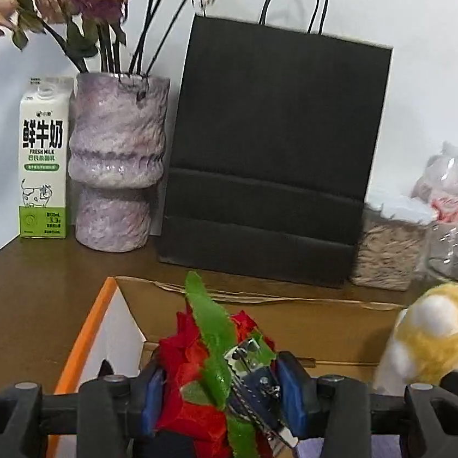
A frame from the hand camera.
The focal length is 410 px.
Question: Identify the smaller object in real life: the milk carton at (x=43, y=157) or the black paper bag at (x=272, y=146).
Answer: the milk carton

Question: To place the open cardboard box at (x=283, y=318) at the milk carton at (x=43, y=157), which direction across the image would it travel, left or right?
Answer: left

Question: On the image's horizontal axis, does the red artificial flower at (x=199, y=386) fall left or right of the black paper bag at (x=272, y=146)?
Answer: left

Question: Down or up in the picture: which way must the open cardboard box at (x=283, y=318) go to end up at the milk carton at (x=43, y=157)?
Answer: up

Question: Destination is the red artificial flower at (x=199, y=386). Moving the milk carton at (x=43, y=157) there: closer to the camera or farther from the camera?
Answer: closer

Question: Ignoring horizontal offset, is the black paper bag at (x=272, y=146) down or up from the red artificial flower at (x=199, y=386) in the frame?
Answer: up

